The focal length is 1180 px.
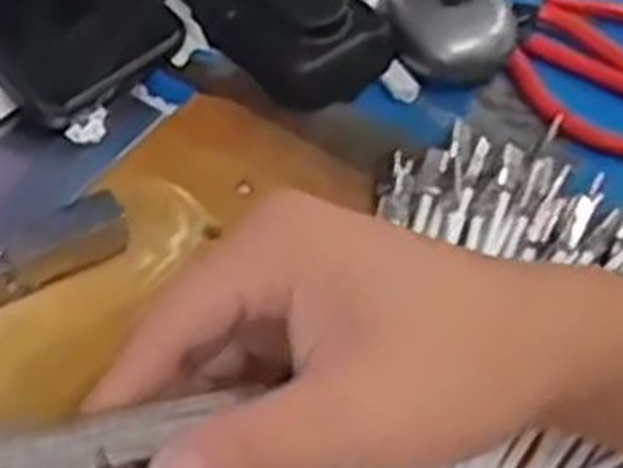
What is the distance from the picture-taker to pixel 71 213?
0.383 metres

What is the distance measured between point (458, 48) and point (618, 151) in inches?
2.74

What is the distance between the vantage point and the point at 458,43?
0.461 meters

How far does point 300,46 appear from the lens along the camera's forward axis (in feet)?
1.449

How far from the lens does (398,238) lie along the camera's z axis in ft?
1.036

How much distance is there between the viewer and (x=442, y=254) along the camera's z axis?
0.319 m

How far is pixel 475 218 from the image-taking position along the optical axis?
41.5 centimetres

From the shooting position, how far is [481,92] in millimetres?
467

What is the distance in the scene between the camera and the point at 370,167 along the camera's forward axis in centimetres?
43.9

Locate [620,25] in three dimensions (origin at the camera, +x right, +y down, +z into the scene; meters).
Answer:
(0.120, -0.082, 0.493)

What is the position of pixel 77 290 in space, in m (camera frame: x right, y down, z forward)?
(-0.078, 0.019, 0.385)

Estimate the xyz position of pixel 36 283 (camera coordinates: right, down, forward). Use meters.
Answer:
(-0.091, 0.016, 0.384)

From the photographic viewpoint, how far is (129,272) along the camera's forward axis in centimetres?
39.5
